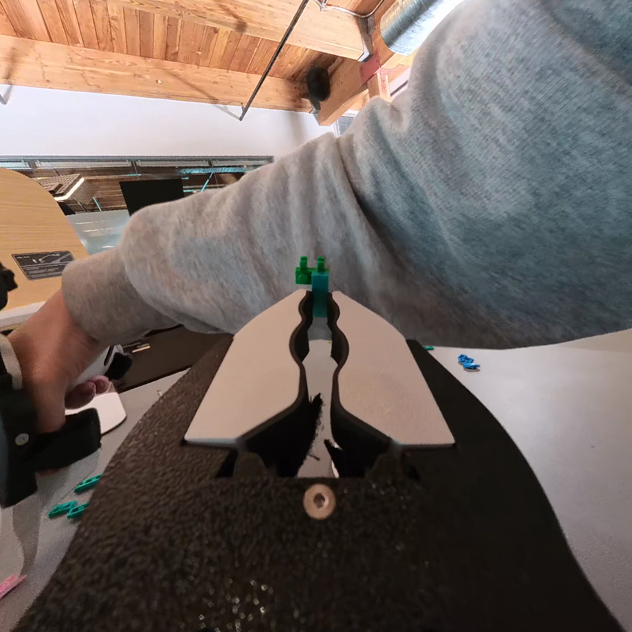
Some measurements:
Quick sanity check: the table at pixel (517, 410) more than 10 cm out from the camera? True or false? true
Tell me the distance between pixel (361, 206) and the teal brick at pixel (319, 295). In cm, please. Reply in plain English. About 5.1 cm, straight-line.
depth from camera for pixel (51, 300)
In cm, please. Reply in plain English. I'd estimate 19.1 cm.
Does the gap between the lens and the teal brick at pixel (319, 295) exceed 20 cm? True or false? false
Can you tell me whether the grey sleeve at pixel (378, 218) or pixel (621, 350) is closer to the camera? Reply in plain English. Looks like the grey sleeve at pixel (378, 218).
